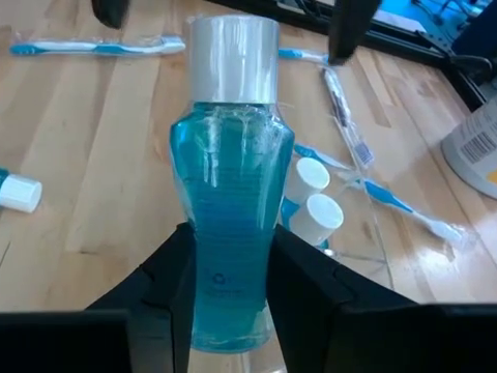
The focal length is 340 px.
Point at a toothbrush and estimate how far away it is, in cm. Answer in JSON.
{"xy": [170, 45], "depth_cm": 39.9}
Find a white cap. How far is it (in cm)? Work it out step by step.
Pixel: (21, 190)
Edge pixels: (16, 208), (24, 177)
Span in pixels = √((24 - 16)² + (208 - 177)²) = 32 px
Actual span ≈ 2.1 cm
Depth = focal length · actual span / span in pixels = 340 · 2.1 / 32 = 22.3 cm
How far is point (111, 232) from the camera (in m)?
0.245
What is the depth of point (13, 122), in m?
0.278
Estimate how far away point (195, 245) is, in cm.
9.1
